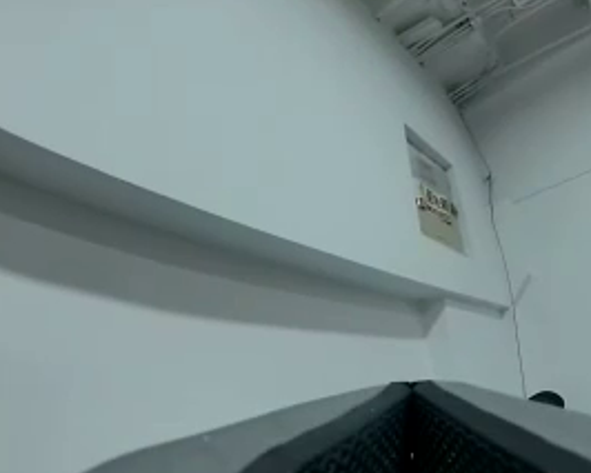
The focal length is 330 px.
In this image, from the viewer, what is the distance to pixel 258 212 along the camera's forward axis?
736 mm

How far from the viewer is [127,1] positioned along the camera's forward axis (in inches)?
26.14

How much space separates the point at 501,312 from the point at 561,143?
1149 millimetres

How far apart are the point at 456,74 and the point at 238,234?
211.7 centimetres

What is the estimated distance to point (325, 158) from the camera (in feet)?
3.11

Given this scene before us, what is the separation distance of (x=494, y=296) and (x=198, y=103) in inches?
58.87

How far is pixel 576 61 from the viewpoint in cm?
157.4

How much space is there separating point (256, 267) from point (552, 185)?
1779 mm

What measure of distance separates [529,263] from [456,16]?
158.9cm

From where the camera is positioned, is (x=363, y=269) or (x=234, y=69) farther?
(x=363, y=269)

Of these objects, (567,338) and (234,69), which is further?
(567,338)

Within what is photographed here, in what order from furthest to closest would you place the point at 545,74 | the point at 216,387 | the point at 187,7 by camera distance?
the point at 545,74
the point at 187,7
the point at 216,387

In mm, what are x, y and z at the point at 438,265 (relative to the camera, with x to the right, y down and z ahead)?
(527, 114, 1169)

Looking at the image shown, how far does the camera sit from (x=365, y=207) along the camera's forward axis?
3.258 ft

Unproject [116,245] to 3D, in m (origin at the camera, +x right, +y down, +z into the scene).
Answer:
(-0.365, 0.020, 0.691)

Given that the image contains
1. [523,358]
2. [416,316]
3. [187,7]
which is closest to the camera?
[187,7]

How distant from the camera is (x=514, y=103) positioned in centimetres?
189.4

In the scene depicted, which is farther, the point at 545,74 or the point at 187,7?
the point at 545,74

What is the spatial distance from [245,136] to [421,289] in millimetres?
787

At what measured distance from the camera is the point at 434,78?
2.05 metres

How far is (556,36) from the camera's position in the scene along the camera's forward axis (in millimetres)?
1685

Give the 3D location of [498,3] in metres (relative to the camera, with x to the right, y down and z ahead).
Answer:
(1.129, -1.433, 1.488)

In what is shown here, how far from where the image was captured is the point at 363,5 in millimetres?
1632
